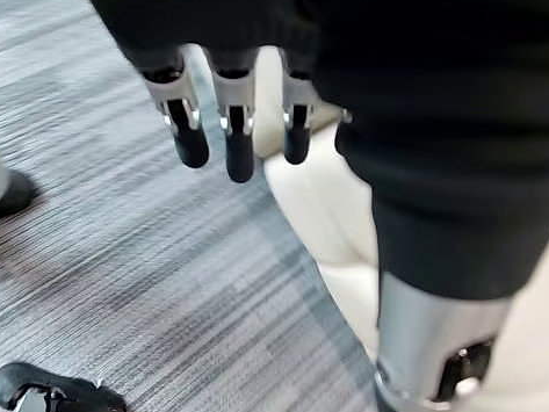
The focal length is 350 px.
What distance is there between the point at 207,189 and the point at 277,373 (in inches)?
14.65

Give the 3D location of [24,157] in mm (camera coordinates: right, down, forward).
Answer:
(-390, -75, 559)

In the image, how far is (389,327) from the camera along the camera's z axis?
7.5cm

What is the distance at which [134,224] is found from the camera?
59.9 centimetres

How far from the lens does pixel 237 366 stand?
617 millimetres

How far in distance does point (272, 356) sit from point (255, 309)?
97mm

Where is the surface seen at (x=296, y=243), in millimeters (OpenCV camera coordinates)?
(45, 75, 702)

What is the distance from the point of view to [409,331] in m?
0.070

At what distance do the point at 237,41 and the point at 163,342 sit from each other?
601 mm

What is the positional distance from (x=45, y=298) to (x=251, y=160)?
0.521m

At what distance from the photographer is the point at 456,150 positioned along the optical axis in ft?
0.171

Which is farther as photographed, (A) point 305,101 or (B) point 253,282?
(B) point 253,282

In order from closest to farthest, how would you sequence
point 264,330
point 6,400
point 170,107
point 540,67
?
point 540,67 → point 170,107 → point 6,400 → point 264,330

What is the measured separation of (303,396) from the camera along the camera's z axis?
0.658 meters

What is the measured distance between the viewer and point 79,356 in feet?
1.754

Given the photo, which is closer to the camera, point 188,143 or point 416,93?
point 416,93

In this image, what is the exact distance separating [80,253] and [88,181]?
11.9cm

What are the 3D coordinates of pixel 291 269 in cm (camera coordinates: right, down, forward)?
(3.5, 12.7, 69.0)

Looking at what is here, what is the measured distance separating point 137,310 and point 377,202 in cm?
59.3

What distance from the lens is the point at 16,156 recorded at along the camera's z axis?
0.555 metres

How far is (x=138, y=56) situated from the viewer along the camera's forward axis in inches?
4.12

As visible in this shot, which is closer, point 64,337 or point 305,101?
point 305,101

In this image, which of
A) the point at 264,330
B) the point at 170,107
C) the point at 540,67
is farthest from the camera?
the point at 264,330
